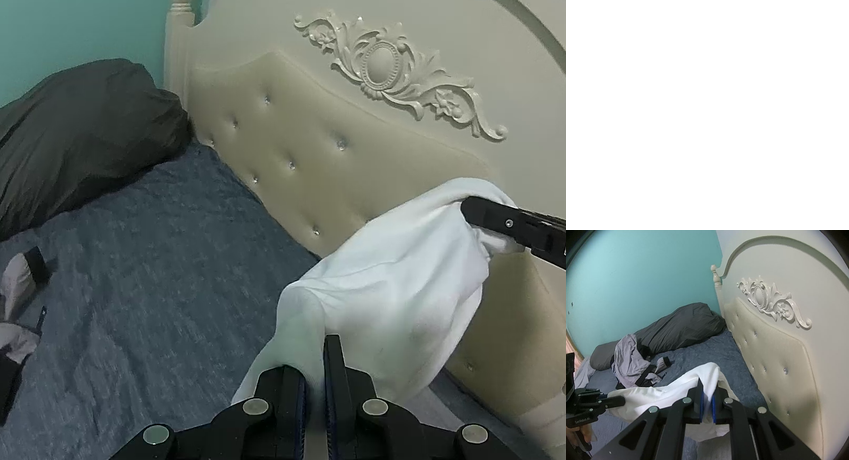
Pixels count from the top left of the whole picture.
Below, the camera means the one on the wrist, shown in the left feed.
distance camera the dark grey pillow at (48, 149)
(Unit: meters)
0.56 meters
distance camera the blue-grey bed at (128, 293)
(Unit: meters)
0.55 meters
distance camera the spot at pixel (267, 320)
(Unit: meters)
0.55 meters
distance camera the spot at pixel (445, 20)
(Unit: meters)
0.36 meters
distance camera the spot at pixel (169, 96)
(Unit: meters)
0.77 meters
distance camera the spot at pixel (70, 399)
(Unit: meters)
0.37 meters
